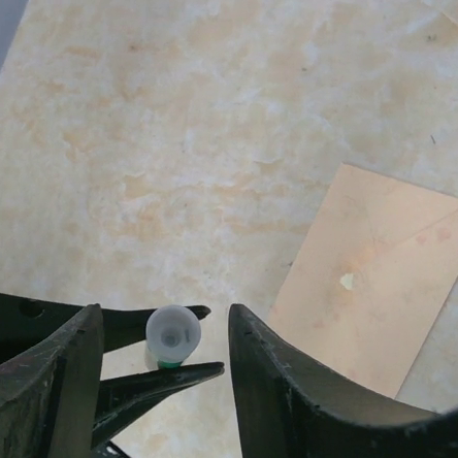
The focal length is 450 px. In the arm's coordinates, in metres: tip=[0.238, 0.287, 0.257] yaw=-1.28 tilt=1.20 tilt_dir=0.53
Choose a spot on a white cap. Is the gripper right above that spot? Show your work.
White cap: at (172, 322)
Spot straight below the gripper: (196, 318)
Error right in the picture ≈ -0.009 m
Error up in the picture ≈ -0.002 m
Picture right, in the arm's axes = (cos(yaw), sin(yaw)) = (cos(-1.28), sin(-1.28)) = (0.287, -0.958)
Picture up, in the arm's axes = (-sin(yaw), cos(yaw)) = (0.958, 0.287)
Move = error right · picture right + error up · picture up = -0.009 · (0.287, -0.958) + (-0.002) · (0.958, 0.287) = (-0.004, 0.008) m
New position = tip + move = (0.238, 0.287) + (-0.004, 0.008) = (0.234, 0.295) m
Distance to move = √((-0.004)² + 0.008²) = 0.009 m
Lined up (within 0.02 m)? 0.009 < 0.02, so yes
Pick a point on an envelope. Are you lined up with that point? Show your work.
Envelope: at (394, 232)
Spot straight below the gripper: (196, 318)
Error right in the picture ≈ 0.055 m
Error up in the picture ≈ 0.082 m
Picture right, in the arm's axes = (cos(yaw), sin(yaw)) = (cos(-1.28), sin(-1.28)) = (0.287, -0.958)
Picture up, in the arm's axes = (-sin(yaw), cos(yaw)) = (0.958, 0.287)
Move = error right · picture right + error up · picture up = 0.055 · (0.287, -0.958) + 0.082 · (0.958, 0.287) = (0.094, -0.029) m
New position = tip + move = (0.238, 0.287) + (0.094, -0.029) = (0.332, 0.258) m
Distance to move = √(0.094² + (-0.029)²) = 0.098 m
Lined up (within 0.02 m)? 0.098 ≥ 0.02, so no
